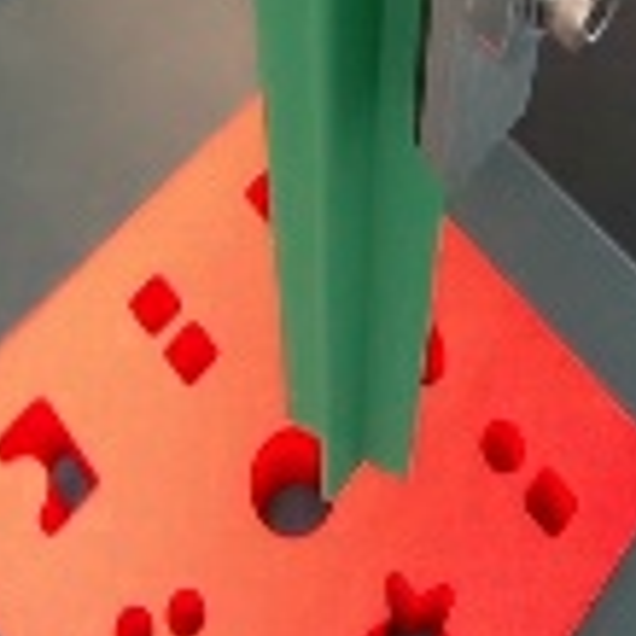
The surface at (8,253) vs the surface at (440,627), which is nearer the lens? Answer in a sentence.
Between the surface at (8,253) and the surface at (440,627), the lens is nearest to the surface at (440,627).
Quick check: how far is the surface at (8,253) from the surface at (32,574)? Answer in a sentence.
The direct distance between the surface at (8,253) and the surface at (32,574) works out to 6.1in.
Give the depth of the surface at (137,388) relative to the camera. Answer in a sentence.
Relative to the camera, the surface at (137,388) sits at a depth of 15.5in.
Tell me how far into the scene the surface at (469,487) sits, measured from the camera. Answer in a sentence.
The estimated depth of the surface at (469,487) from the camera is 15.0in.
